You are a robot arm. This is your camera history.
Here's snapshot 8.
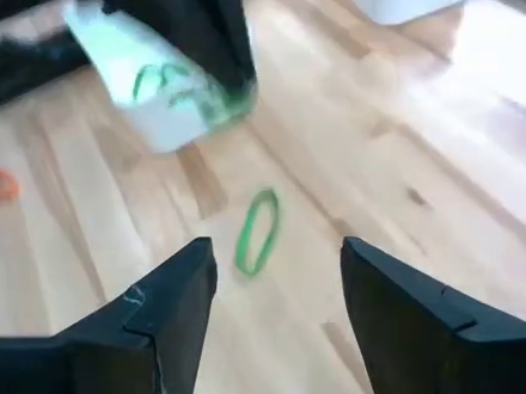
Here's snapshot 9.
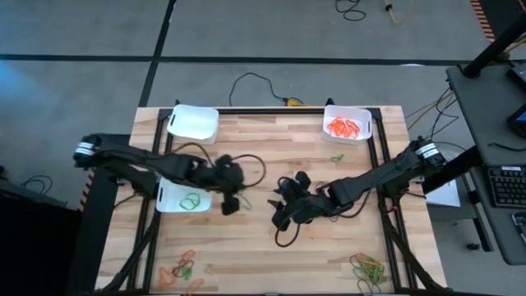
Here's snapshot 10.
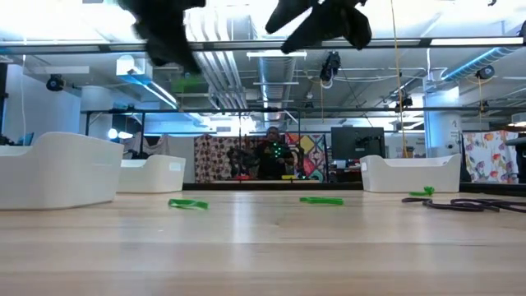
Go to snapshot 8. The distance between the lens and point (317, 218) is 331 millimetres.
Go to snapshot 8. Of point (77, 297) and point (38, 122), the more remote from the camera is point (38, 122).
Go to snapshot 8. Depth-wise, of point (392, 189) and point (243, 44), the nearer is point (243, 44).
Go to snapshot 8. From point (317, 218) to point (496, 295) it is 140 millimetres.
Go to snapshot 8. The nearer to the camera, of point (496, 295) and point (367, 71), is point (496, 295).
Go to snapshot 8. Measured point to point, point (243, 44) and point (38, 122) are 365 millimetres apart.
